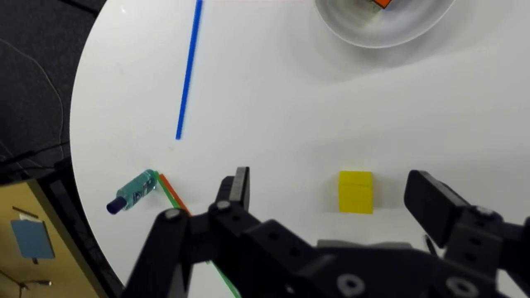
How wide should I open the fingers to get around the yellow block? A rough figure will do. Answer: About 50 mm.
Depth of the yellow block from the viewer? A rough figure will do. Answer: About 434 mm.
